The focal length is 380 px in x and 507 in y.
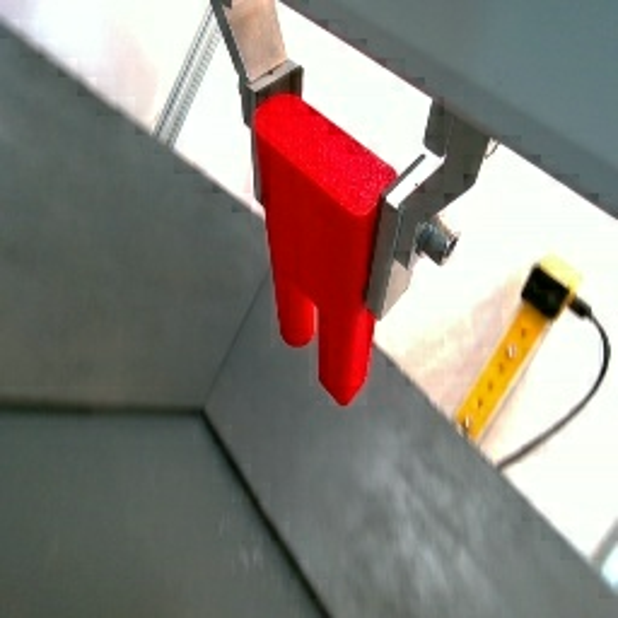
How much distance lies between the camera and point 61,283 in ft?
0.956

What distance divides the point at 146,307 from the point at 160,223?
0.068 metres

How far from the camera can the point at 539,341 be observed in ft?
1.405

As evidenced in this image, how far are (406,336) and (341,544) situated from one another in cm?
25.3

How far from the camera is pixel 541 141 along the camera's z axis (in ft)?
0.209

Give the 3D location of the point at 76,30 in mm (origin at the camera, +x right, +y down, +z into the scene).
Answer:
(-405, -379, 672)

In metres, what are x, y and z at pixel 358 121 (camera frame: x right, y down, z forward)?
(0.089, -0.225, 0.596)

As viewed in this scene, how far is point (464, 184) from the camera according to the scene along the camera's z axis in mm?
96

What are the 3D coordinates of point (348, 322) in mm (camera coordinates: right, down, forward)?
(18, 3, 142)

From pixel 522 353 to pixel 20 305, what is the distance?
486 millimetres

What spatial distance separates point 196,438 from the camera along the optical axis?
0.381 meters

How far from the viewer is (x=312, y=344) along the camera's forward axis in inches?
18.00

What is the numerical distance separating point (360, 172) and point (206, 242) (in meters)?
0.343

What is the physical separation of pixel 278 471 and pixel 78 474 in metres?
0.174

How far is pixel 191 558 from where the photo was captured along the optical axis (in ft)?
0.894

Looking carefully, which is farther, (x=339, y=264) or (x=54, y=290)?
(x=54, y=290)

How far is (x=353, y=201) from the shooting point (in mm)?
110

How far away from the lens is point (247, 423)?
397mm

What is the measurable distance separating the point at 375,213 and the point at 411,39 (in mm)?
41

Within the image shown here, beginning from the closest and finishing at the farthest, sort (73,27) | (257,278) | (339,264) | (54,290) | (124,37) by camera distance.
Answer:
(339,264) → (54,290) → (257,278) → (73,27) → (124,37)

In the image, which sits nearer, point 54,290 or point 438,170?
point 438,170

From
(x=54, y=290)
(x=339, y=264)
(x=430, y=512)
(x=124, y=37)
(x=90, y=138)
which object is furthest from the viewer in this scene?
(x=124, y=37)

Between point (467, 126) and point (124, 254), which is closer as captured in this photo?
point (467, 126)
